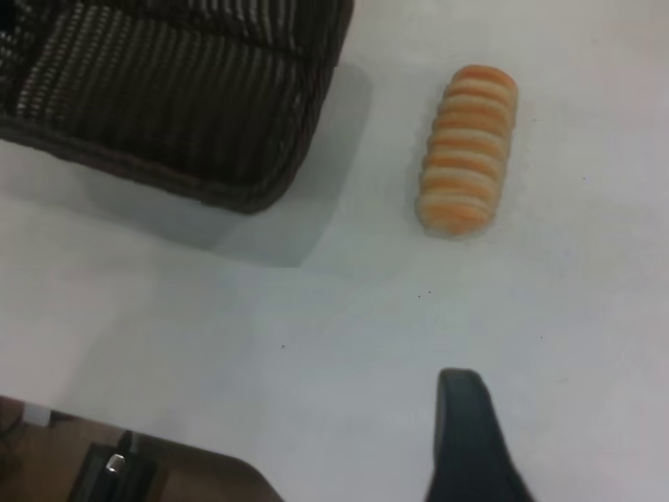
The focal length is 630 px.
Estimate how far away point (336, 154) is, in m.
0.55
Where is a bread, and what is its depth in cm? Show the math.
Pixel: (466, 149)
Endpoints: (450, 236), (484, 66)
Size in the image = √((484 − 450)² + (236 − 66)²) = 173 px
Actual size ≈ 14.1 cm
Depth = focal length × actual size ÷ size in the image = 630 × 14.1 ÷ 173 = 51.3 cm
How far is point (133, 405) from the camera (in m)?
0.48
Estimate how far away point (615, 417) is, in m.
0.45
